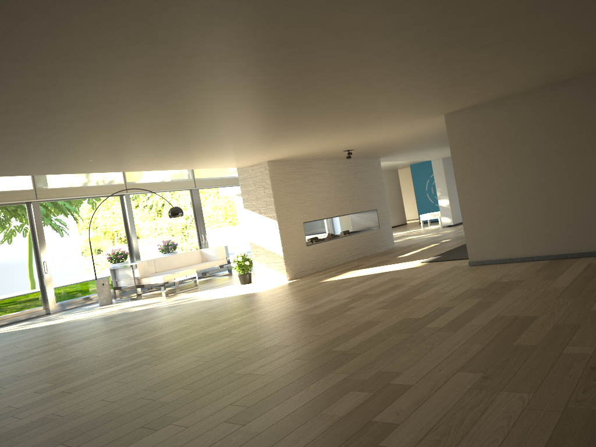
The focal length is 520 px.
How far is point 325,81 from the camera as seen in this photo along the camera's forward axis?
3918 mm

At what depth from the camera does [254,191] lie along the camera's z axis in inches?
335

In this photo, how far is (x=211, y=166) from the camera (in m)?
7.72

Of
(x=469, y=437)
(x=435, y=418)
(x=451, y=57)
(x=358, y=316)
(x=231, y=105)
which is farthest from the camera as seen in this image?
(x=358, y=316)

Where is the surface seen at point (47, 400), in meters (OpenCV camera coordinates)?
(-1.76, 1.29, 3.62)

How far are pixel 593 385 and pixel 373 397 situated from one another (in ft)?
3.30

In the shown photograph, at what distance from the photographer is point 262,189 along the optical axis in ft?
27.5

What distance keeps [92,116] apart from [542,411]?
3376 mm

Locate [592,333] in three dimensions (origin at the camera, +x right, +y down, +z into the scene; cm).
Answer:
(174, 69, 305)

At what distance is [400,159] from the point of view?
41.2 ft

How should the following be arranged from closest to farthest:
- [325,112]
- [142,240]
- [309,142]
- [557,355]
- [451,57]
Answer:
1. [557,355]
2. [451,57]
3. [325,112]
4. [309,142]
5. [142,240]

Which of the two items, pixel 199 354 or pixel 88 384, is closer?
pixel 88 384

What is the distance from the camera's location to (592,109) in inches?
219

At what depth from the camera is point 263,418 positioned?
2596 millimetres

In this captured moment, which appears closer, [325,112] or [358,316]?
[358,316]

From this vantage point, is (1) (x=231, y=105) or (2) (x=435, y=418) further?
(1) (x=231, y=105)

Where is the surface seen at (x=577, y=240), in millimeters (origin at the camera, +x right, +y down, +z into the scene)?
(3126, 260, 5768)

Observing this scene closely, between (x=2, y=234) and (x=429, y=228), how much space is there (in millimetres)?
11195

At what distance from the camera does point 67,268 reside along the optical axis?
9.76 m

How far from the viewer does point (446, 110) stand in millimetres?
6295

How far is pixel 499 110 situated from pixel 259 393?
468 cm

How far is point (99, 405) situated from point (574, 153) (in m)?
5.29

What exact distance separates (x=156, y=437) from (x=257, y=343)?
5.63 feet
